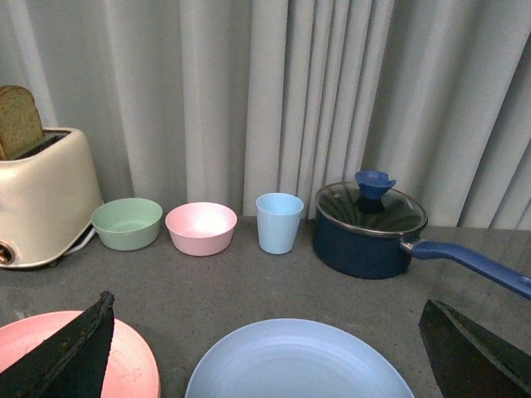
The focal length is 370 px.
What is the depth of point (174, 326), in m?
0.465
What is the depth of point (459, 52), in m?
0.564
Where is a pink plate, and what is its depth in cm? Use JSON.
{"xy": [134, 376], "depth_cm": 37.9}
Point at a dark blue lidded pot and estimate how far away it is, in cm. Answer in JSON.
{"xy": [369, 227], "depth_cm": 51.3}
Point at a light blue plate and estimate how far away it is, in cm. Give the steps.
Position in the image: (304, 391)
Edges: (188, 381), (405, 381)
Size in the image = 405 − 188 = 217 px
Real size ≈ 21.6 cm
Depth = focal length × real size / size in the image = 370 × 21.6 / 217 = 36.8 cm
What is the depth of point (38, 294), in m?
0.510
